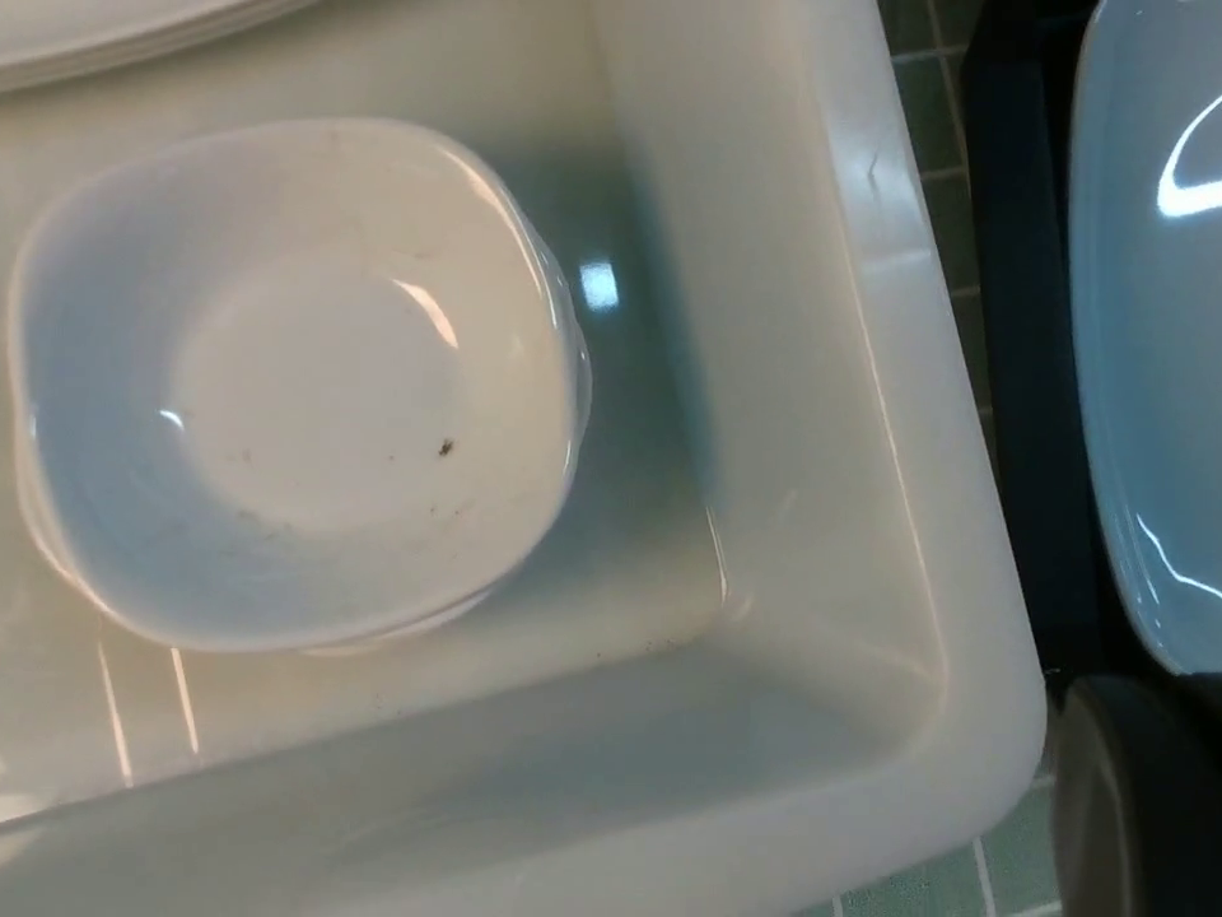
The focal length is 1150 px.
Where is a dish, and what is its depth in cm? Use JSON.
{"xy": [295, 456], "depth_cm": 29.4}
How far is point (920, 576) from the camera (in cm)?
21.9
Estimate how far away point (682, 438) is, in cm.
35.6
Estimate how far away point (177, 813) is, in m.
0.31
